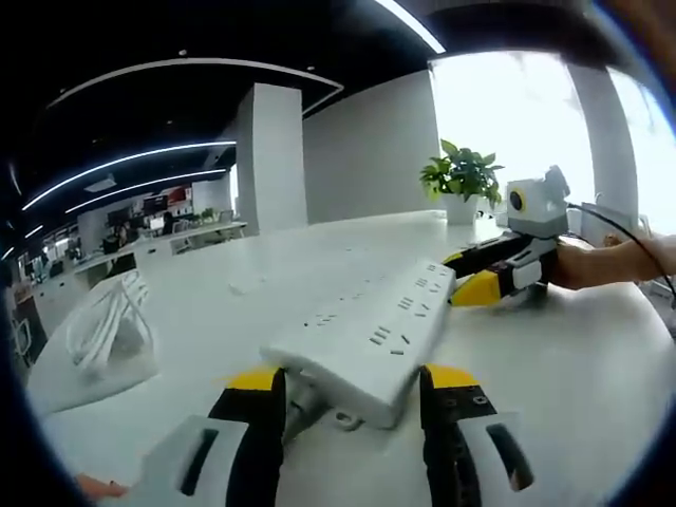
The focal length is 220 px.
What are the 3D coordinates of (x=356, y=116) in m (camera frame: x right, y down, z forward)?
(0.109, -2.058, 2.578)

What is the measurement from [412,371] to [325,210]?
11.341 ft

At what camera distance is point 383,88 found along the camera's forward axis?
7.116ft

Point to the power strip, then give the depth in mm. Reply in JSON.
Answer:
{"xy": [364, 333], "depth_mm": 118}

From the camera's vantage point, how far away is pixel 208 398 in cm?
10.3

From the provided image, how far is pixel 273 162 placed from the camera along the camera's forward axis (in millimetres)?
2363

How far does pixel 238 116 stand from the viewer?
2282mm

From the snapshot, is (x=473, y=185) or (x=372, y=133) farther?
(x=372, y=133)

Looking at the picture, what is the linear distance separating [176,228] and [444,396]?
8.345ft

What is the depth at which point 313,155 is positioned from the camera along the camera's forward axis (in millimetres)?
3312

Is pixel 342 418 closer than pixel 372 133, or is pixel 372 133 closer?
pixel 342 418

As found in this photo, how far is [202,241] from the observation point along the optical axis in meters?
2.76

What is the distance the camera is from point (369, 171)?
2.69 metres

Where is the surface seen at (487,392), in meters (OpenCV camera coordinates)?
(0.082, 0.074, 0.097)

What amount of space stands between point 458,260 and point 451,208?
2.267 feet

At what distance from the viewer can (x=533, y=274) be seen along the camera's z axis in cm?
15.5

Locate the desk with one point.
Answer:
[592,359]

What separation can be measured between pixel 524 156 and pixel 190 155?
5.87 meters

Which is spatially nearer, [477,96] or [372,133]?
[477,96]
